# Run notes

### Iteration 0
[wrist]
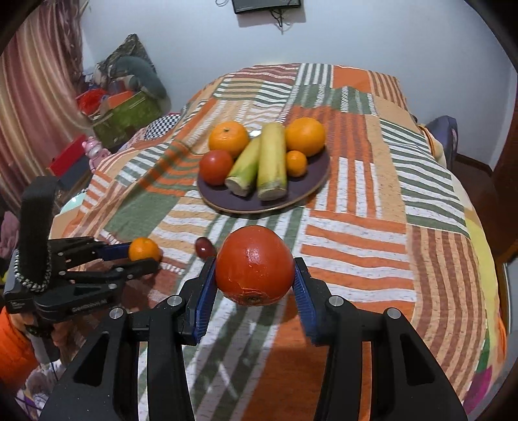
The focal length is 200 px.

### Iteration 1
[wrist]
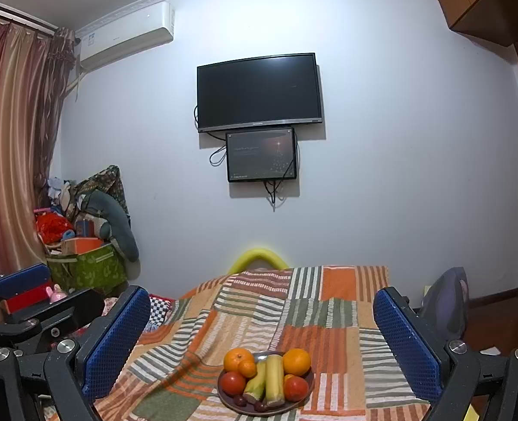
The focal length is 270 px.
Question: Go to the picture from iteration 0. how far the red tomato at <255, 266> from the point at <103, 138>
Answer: 69.9 inches

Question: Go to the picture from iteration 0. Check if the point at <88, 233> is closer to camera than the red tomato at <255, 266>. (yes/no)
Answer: no

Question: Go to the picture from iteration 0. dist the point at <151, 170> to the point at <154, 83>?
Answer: 54.5 inches

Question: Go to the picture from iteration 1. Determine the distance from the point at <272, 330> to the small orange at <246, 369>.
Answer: 8.6 inches

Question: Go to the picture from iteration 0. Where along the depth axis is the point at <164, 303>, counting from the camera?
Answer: 2.9 inches

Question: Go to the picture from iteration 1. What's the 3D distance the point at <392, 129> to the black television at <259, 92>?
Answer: 32.0 inches

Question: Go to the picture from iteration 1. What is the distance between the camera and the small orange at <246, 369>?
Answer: 17.5 inches

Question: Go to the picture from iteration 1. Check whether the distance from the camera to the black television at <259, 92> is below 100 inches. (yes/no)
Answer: yes

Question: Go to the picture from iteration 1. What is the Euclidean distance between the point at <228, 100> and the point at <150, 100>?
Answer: 23.4 inches

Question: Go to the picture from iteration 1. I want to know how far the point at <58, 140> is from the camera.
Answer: 70.0 inches

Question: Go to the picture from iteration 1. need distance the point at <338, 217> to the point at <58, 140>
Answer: 90.8 inches

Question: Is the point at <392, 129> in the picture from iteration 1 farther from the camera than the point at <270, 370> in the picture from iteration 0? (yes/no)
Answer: yes

